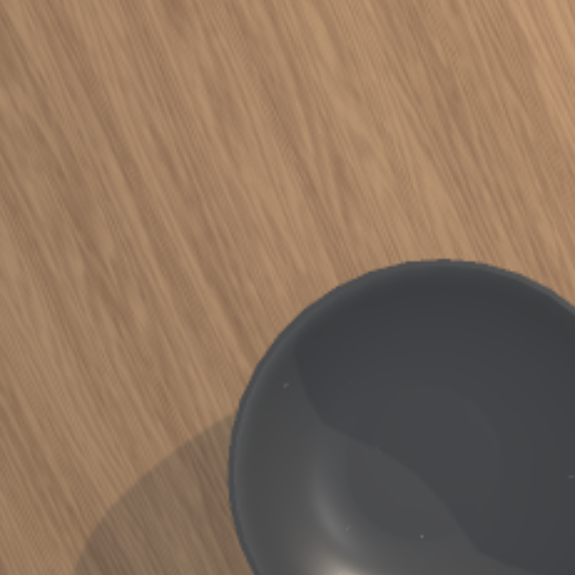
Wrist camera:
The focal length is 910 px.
The distance between the lens and the bowl seen at (x=439, y=469) is 46.4 cm.
The distance from the camera to the surface at (x=471, y=80) comes out to 48.7 cm.
Relative to the camera, the surface at (x=93, y=155) sits at a depth of 48.0 cm.
The distance from the camera to the surface at (x=446, y=282) comes out to 44.1 cm.
The distance from the camera to the surface at (x=285, y=70) is 48.5 cm.
